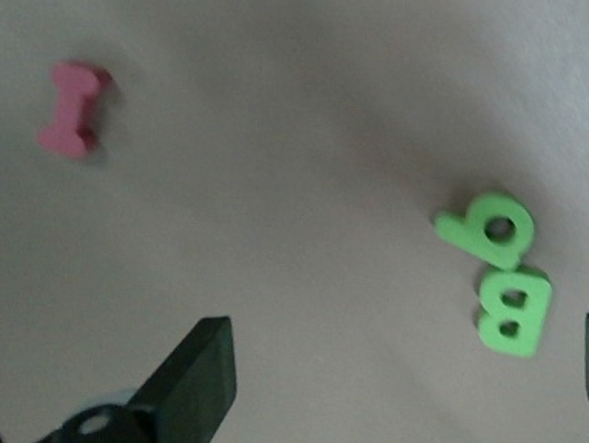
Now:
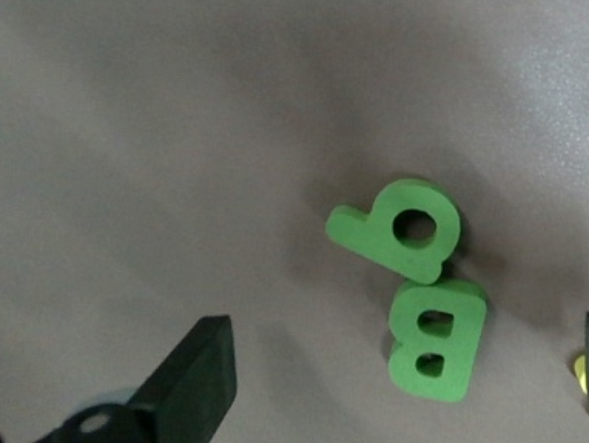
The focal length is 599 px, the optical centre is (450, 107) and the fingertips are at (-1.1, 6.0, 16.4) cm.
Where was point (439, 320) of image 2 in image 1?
[517, 296]
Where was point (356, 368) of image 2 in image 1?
[452, 331]
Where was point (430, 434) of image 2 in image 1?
[508, 381]
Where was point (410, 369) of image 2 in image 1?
[494, 332]
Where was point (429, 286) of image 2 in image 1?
[510, 271]
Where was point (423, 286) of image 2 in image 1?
[505, 271]
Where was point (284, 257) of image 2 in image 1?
[394, 246]
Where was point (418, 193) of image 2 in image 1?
[503, 204]
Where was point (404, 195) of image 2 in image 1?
[493, 205]
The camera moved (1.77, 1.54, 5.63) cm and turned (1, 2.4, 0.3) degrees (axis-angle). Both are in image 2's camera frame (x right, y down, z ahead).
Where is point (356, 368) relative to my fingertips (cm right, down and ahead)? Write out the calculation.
Same point in image 1: (452, 331)
Lens distortion: small
Without the rotation = (452, 331) rotated by (-1, -2.4, -0.3) degrees = (428, 343)
Parallax in x = 428 − 356 = 72 px
Pixels from centre = 428 − 450 = -22 px
Depth = (focal length × move right − pixels from centre × move ahead) ÷ parallax = (599 × 1.77 − (-22) × 5.63) ÷ 72 = (1060.23 − (-123.86)) ÷ 72 = 1184.09 ÷ 72 = 16.4 cm
Right of the camera = (x − centre x) × depth ÷ focal length = (356 − 450) × 16.4 ÷ 599 = -2.6 cm
Down from the camera = (y − centre y) × depth ÷ focal length = (368 − 107) × 16.4 ÷ 599 = 7.1 cm
Offset = (right, down, depth) − fingertips = (-2.6, 7.1, 16.4) − (-1.1, 6.0, 16.4) = (-1.5, 1.1, 0.0) cm
Would the fingertips close on that exact spot? maybe
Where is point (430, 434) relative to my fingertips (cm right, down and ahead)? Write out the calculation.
Same point in image 1: (508, 381)
Lens distortion: small
Without the rotation = (508, 381) rotated by (-1, -2.4, -0.3) degrees = (485, 393)
Parallax in x = 485 − 430 = 55 px
Pixels from centre = 485 − 450 = 35 px
Depth = (focal length × move right − pixels from centre × move ahead) ÷ parallax = (599 × 1.77 − 35 × 5.63) ÷ 55 = (1060.23 − 197.05) ÷ 55 = 863.18 ÷ 55 = 15.7 cm
Right of the camera = (x − centre x) × depth ÷ focal length = (430 − 450) × 15.7 ÷ 599 = -0.5 cm
Down from the camera = (y − centre y) × depth ÷ focal length = (434 − 107) × 15.7 ÷ 599 = 8.6 cm
Offset = (right, down, depth) − fingertips = (-0.5, 8.6, 15.7) − (-1.1, 6.0, 16.4) = (0.6, 2.6, -0.7) cm
Would the fingertips close on that exact spot? no
